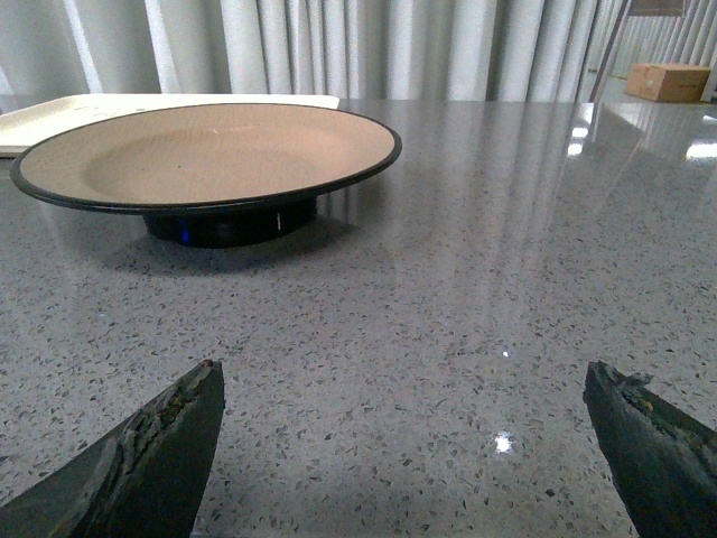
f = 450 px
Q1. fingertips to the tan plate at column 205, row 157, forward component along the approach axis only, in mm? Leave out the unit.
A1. 252

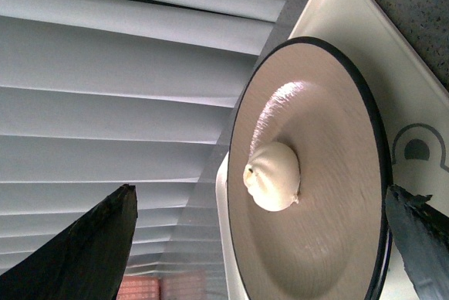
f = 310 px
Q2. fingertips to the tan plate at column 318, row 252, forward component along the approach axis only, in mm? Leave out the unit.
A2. 66

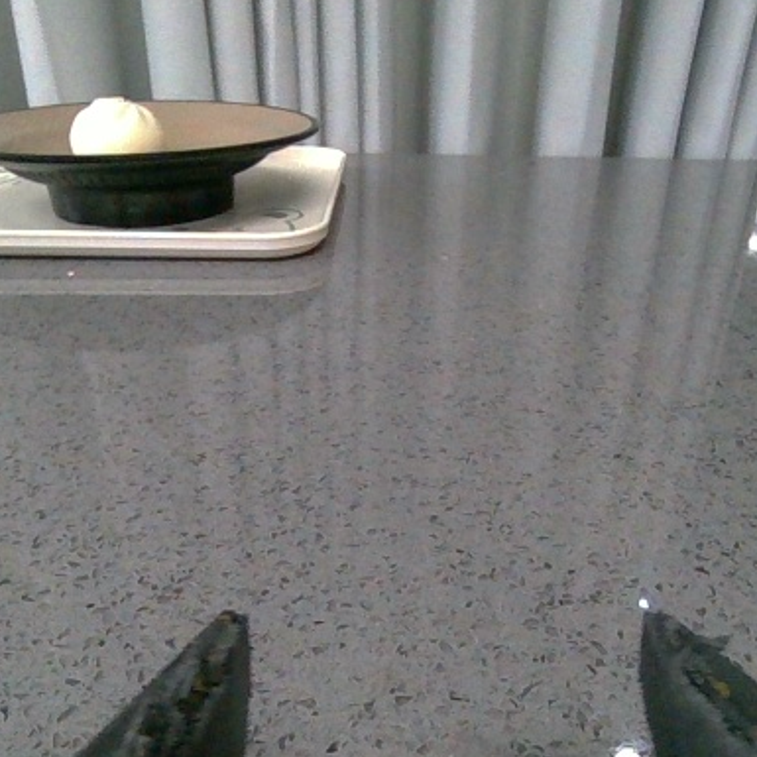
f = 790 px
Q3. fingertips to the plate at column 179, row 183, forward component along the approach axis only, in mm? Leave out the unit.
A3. 374

